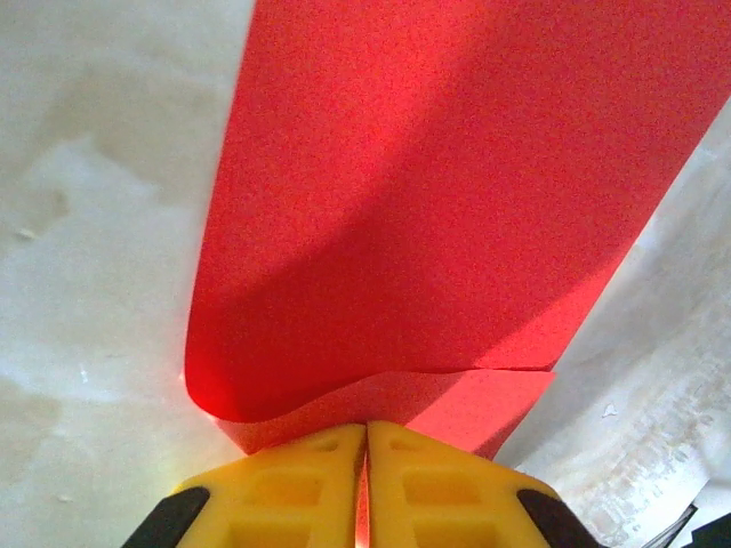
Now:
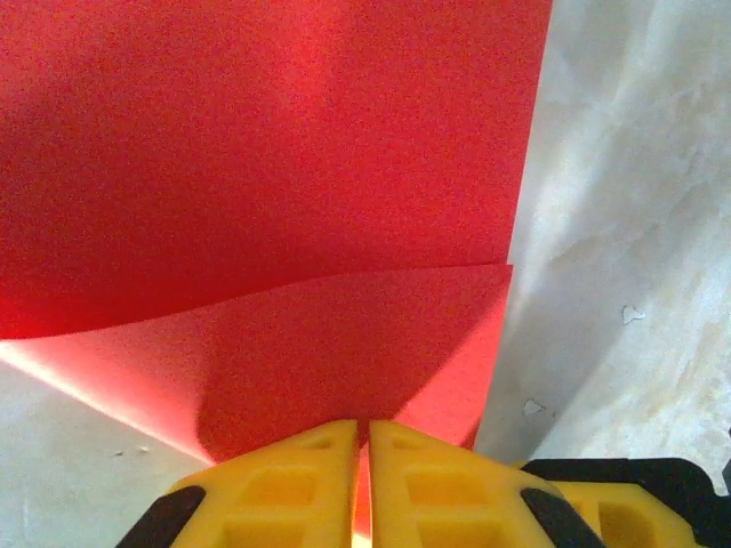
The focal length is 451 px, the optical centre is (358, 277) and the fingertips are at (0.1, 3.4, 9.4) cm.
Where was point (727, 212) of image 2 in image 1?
[701, 344]
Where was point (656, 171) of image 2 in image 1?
[673, 305]
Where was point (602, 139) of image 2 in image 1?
[651, 277]
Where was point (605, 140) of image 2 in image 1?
[652, 278]
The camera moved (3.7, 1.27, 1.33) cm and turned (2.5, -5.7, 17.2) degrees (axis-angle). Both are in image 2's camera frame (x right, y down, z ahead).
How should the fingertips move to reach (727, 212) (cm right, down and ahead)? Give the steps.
In image 1: (701, 344)
Lens distortion: small
Corrected for the turn = (701, 344) rotated by (-2.5, 5.7, -17.2) degrees = (787, 249)
Shift in x = 787 − 727 = 60 px
Pixels from centre = 787 − 358 = 429 px
Depth = (focal length × move right − pixels from centre × move ahead) ÷ shift = (451 × 3.7 − 429 × 1.33) ÷ 60 = (1668.7 − 570.57) ÷ 60 = 1098.13 ÷ 60 = 18.3 cm
Right of the camera ≈ 15.2 cm
Down from the camera ≈ -2.7 cm
Offset = (right, down, depth) − fingertips = (15.2, -2.7, 18.3) − (0.1, 3.4, 9.4) = (15.1, -6.1, 8.9) cm
Between the fingers? no
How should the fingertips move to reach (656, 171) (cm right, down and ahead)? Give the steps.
In image 1: (673, 305)
Lens distortion: small
Corrected for the turn = (673, 305) rotated by (-2.5, 5.7, -17.2) degrees = (741, 218)
Shift in x = 741 − 656 = 85 px
Pixels from centre = 741 − 358 = 383 px
Depth = (focal length × move right − pixels from centre × move ahead) ÷ shift = (451 × 3.7 − 383 × 1.33) ÷ 85 = (1668.7 − 509.39) ÷ 85 = 1159.31 ÷ 85 = 13.6 cm
Right of the camera = (x − centre x) × depth ÷ focal length = (656 − 358) × 13.6 ÷ 451 = 9.0 cm
Down from the camera = (y − centre y) × depth ÷ focal length = (171 − 277) × 13.6 ÷ 451 = -3.2 cm
Offset = (right, down, depth) − fingertips = (9.0, -3.2, 13.6) − (0.1, 3.4, 9.4) = (8.9, -6.6, 4.2) cm
Between the fingers? no
